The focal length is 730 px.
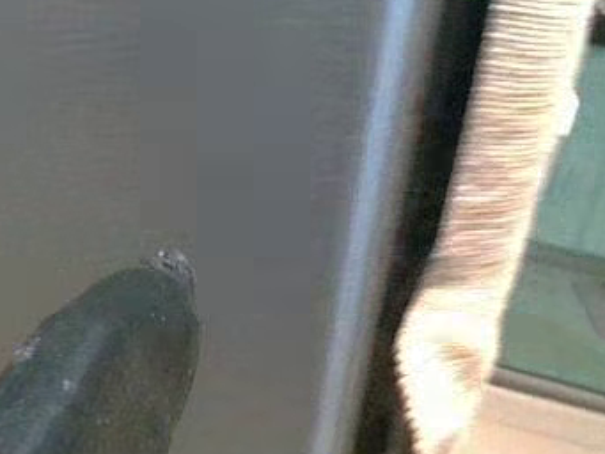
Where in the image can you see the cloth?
(508, 158)

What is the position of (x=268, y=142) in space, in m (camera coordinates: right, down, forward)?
(-0.006, -0.017, 0.146)

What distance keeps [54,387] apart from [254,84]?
8.7cm

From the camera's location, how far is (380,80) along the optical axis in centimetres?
13.7

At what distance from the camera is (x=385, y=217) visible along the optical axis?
0.15 m

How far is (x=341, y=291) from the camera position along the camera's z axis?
0.523 ft

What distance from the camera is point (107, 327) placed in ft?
0.25

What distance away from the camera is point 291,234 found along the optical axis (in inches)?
6.06

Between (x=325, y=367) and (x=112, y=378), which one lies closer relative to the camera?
(x=112, y=378)

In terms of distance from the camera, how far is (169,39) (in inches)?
5.58

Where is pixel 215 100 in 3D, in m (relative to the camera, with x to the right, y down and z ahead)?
(-0.017, -0.025, 0.145)

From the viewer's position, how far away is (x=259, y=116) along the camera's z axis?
144mm

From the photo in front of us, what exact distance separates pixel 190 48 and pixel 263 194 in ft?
0.11

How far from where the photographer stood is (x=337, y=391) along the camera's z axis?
0.17 m

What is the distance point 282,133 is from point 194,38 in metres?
0.03

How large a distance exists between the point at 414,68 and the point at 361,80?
1.0 cm
